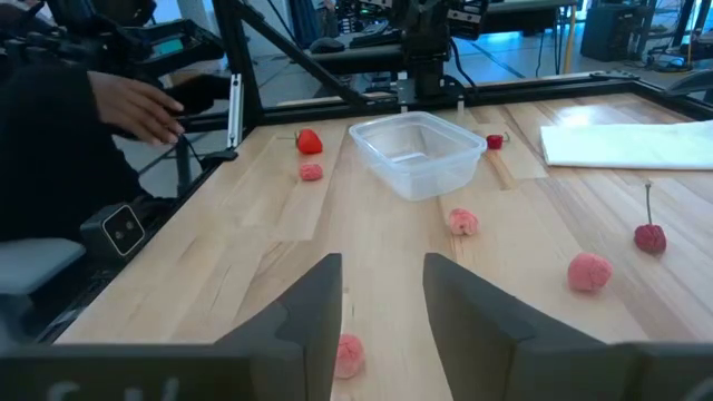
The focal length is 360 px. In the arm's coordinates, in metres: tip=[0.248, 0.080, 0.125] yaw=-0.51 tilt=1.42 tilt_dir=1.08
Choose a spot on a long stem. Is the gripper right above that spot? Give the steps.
Long stem: at (647, 184)
Spot straight below the gripper: below the picture
Offset right in the picture: about 0.293 m
Offset up in the picture: about 0.261 m
Picture right, in the arm's axes = (cos(yaw), sin(yaw)) = (cos(-0.51), sin(-0.51)) = (0.873, -0.488)
Picture up, in the arm's axes = (-sin(yaw), cos(yaw)) = (0.488, 0.873)
Move = offset right * picture right + offset up * picture up = 0.293 * (0.873, -0.488) + 0.261 * (0.488, 0.873) = (0.383, 0.085) m
Target = tip + move = (0.248, 0.080) + (0.383, 0.085) = (0.631, 0.165) m
Distance to move = sqrt(0.383^2 + 0.085^2) = 0.392 m
Lined up (within 0.02 m)? 0.392 >= 0.02, so no
